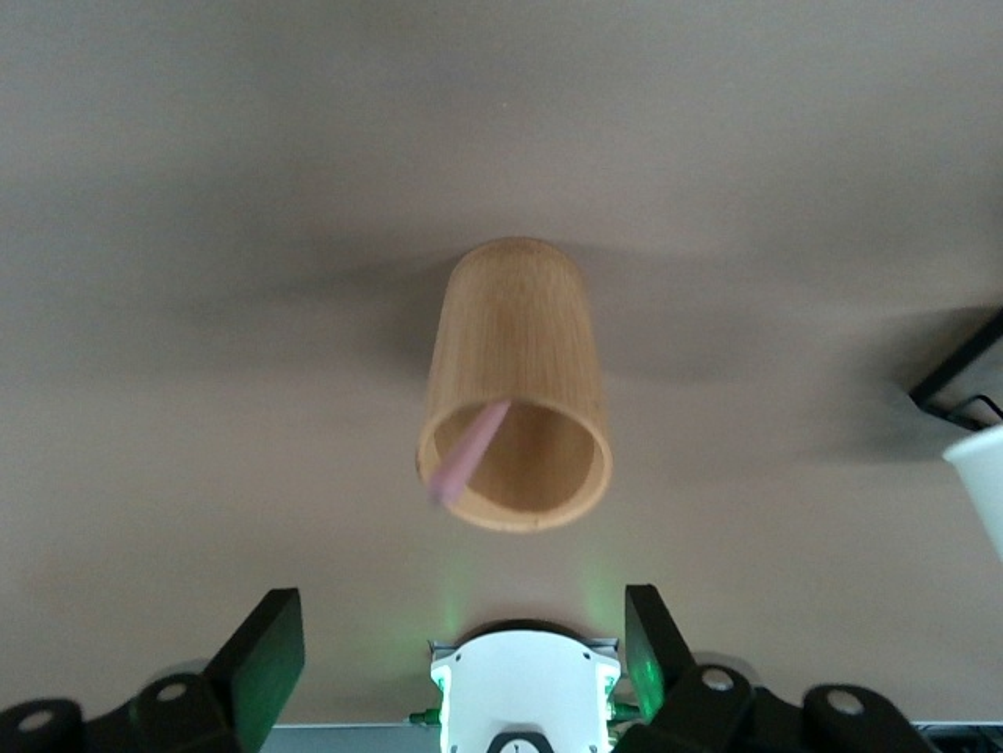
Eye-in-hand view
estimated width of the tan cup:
7.7 cm
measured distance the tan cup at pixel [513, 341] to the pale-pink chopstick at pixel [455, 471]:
8.5 cm
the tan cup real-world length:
14.6 cm
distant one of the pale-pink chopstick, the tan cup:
the tan cup
